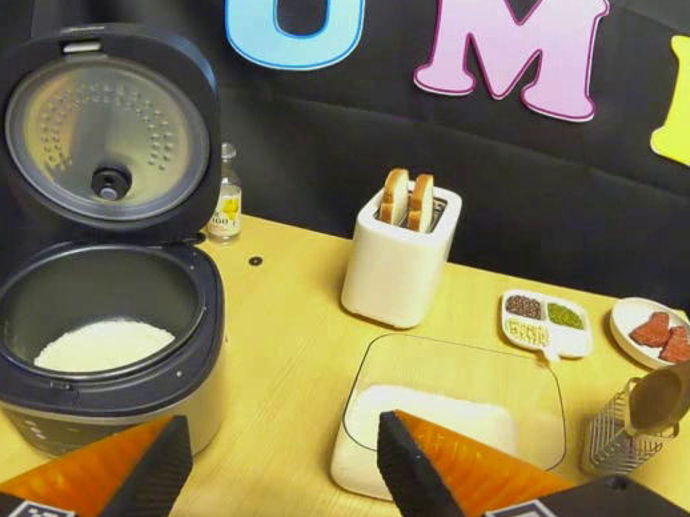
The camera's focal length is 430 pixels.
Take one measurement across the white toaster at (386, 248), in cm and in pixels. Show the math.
True size ≈ 12.9 cm
Endpoints: (353, 239), (444, 264)
Apparent size = √((444 - 353)² + (264 - 239)²) = 94 px
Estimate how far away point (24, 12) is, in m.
0.80
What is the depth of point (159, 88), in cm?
34.3
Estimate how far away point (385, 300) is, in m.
0.57
